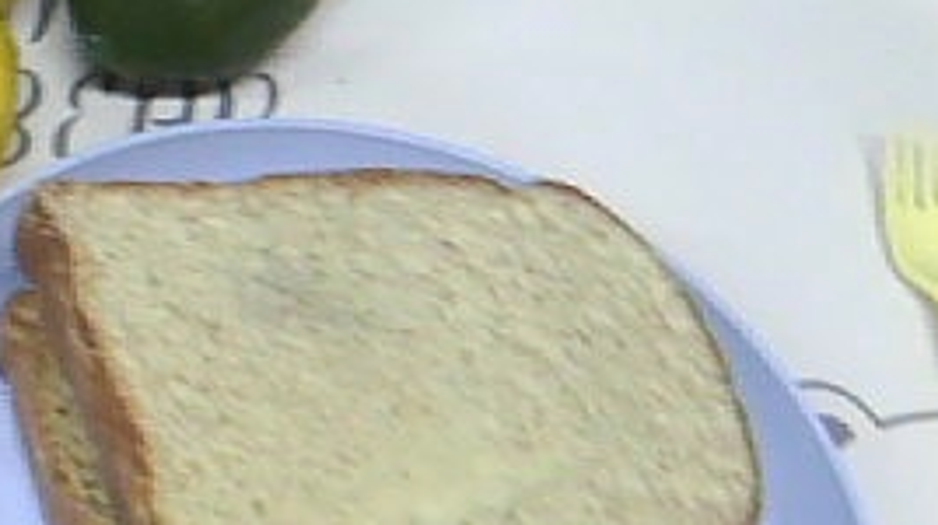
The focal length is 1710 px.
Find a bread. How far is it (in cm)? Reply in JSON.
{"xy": [379, 439], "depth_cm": 32.3}
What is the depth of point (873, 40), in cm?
50.9
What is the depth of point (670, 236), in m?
0.46
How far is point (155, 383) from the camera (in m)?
0.31
